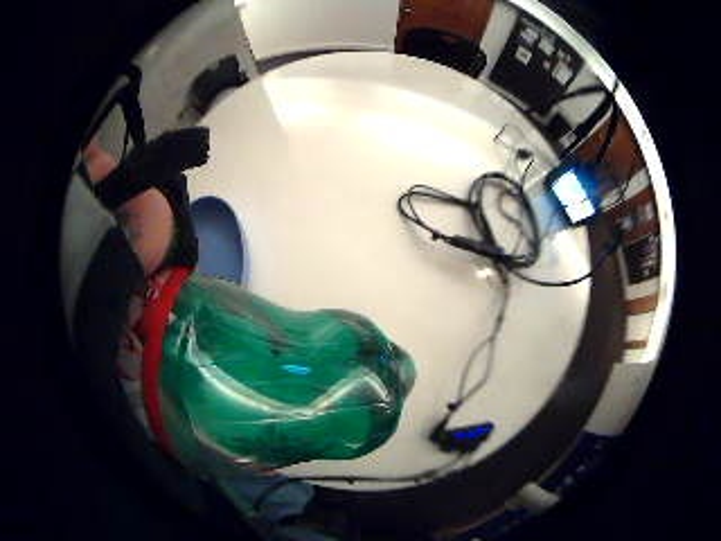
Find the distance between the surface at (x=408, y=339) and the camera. Roughly 7.1 in from the viewpoint.
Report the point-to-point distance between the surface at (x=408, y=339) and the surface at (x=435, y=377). It comes to 2.6 in.
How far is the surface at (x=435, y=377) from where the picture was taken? Looks like 6.8 in.
